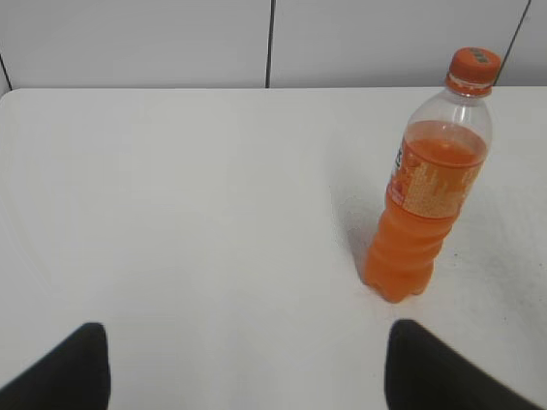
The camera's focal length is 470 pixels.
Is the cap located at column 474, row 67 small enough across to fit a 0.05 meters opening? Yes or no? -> yes
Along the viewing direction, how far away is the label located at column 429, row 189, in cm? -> 36.2 centimeters
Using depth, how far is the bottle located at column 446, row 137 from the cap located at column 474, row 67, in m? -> 0.051 meters
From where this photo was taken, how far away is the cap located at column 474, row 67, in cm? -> 31.2 centimeters
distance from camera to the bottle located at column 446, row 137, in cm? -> 34.1 centimeters
